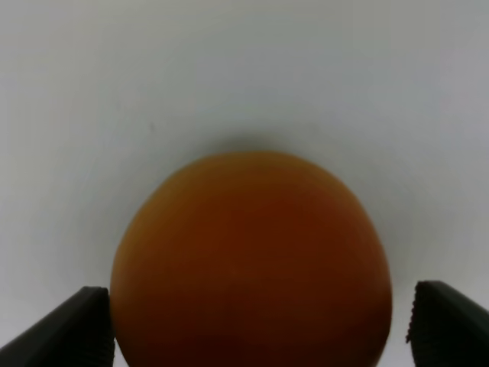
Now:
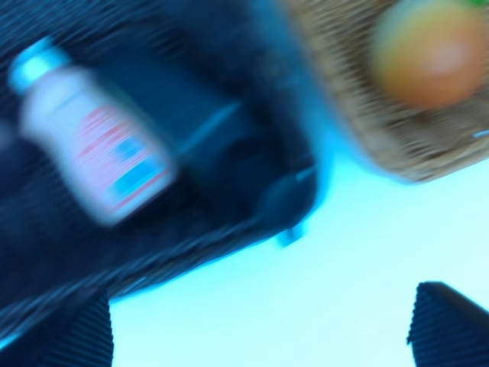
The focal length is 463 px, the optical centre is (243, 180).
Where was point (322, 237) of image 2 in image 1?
out of view
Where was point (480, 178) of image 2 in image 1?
out of view
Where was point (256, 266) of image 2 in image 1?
out of view
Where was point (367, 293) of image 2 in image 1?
out of view
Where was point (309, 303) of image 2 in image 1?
out of view
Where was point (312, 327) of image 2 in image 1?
out of view
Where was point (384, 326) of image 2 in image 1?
out of view
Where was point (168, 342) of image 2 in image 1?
out of view
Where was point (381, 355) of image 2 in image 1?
out of view
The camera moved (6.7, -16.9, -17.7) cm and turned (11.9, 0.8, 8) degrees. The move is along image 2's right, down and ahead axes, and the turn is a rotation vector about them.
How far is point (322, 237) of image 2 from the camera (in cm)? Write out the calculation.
In image 1: out of view, so can't triangulate
Depth by eye ≈ 30.7 cm
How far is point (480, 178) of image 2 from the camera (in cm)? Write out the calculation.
In image 1: out of view, so can't triangulate
Depth by eye ≈ 31.5 cm
